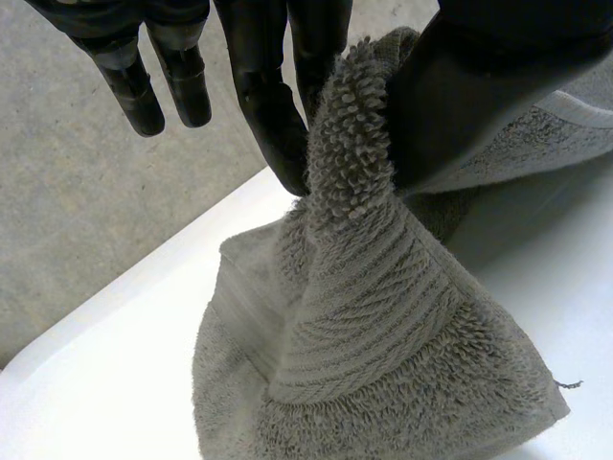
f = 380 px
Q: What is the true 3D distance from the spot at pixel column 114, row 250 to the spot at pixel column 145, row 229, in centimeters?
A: ~6.2 centimeters
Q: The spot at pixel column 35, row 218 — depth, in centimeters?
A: ~59.1 centimeters
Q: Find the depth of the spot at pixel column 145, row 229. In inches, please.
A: ~26.2 inches
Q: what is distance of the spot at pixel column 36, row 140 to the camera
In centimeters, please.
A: ~56.8 centimeters
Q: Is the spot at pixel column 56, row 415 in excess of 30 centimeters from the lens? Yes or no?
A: Yes
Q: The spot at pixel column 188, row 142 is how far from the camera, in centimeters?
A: ~66.5 centimeters
